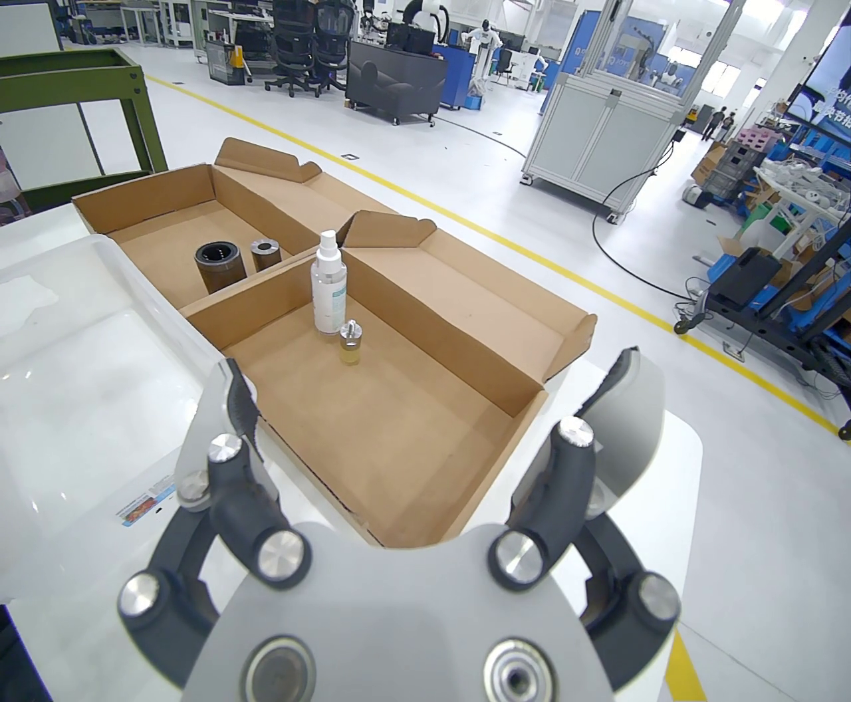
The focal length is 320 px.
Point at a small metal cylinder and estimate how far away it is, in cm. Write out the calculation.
Location: (220, 264)
Edges: (200, 272), (240, 254)
Size in pixels = sqrt((240 - 200)^2 + (272 - 254)^2) = 44 px
Actual size: about 5.1 cm
Depth = focal length * actual size / size in pixels = 320 * 5.1 / 44 = 37.1 cm
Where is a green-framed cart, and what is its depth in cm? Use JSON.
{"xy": [93, 74], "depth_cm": 50.8}
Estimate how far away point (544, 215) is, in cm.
240.9
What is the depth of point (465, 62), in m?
3.86
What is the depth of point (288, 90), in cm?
363.0
